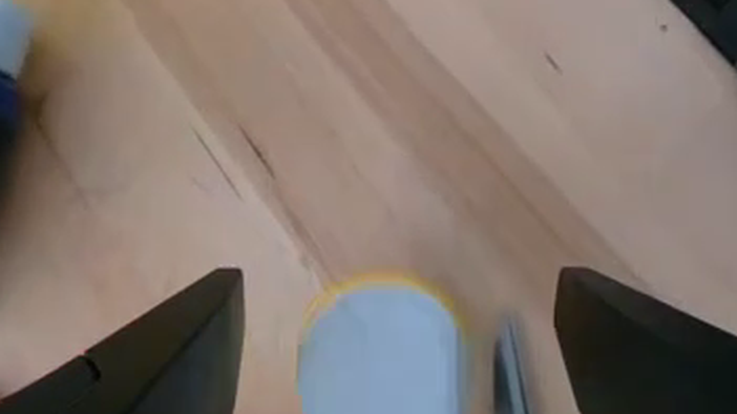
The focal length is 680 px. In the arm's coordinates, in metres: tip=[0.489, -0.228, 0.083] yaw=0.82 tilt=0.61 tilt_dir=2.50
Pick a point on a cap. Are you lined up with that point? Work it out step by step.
Cap: at (378, 379)
Where the gripper would land, going straight down: (405, 293)
Gap right in the image ~ -0.005 m
Gap up in the image ~ -0.013 m
Image right, in the arm's axes = (cos(yaw), sin(yaw)) = (cos(0.82), sin(0.82)) = (0.682, 0.731)
Image up, in the arm's axes = (-sin(yaw), cos(yaw)) = (-0.731, 0.682)
Move = gap right * image right + gap up * image up = -0.005 * (0.682, 0.731) + (-0.013) * (-0.731, 0.682) = (0.006, -0.013) m
New position = tip + move = (0.489, -0.228) + (0.006, -0.013) = (0.495, -0.241) m
Length of the move = sqrt(0.006**2 + (-0.013)**2) = 0.014 m
Lined up (within 0.02 m)? 0.014 < 0.02, so yes
